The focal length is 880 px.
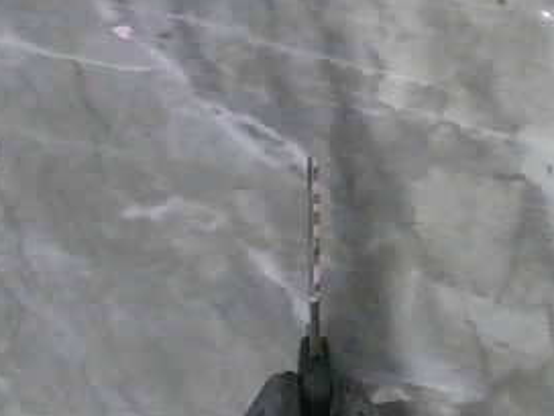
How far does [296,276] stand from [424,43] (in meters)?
0.045

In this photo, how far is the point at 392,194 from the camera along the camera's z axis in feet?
0.475

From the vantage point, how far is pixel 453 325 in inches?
5.81

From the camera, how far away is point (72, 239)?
0.167m

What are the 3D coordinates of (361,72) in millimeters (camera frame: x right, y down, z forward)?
(14, -21, 141)

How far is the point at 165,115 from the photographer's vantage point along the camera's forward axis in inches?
6.08

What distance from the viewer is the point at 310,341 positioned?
15.4 cm

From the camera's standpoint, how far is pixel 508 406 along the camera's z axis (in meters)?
0.148

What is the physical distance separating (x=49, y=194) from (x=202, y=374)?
0.142 feet

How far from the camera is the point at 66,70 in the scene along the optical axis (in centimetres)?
15.8

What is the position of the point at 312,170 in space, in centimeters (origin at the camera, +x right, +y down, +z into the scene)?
(0.6, -0.6, 14.8)

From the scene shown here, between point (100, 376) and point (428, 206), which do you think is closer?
point (428, 206)

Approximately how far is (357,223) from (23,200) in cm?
6.4

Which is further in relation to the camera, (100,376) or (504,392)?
(100,376)

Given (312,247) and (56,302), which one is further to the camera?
(56,302)

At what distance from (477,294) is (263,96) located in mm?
48

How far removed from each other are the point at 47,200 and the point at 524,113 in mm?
87

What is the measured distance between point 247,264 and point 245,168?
1.7cm

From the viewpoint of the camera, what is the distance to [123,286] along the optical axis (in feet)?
0.546

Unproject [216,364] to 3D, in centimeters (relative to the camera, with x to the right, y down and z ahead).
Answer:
(-1.1, 2.9, 16.5)

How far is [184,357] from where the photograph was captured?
0.167 m
